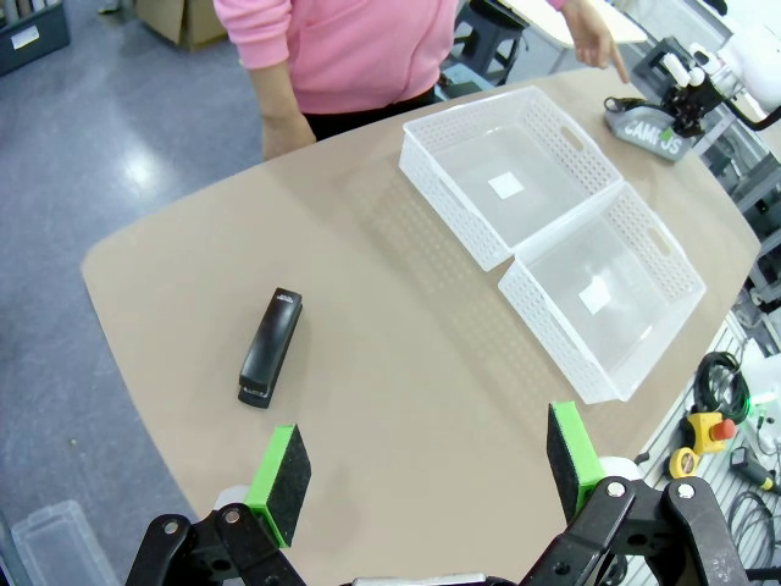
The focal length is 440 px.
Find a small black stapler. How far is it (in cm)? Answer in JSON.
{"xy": [270, 347], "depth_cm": 40.2}
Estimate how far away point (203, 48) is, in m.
1.876
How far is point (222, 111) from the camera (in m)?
1.722
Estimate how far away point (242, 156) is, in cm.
163.9
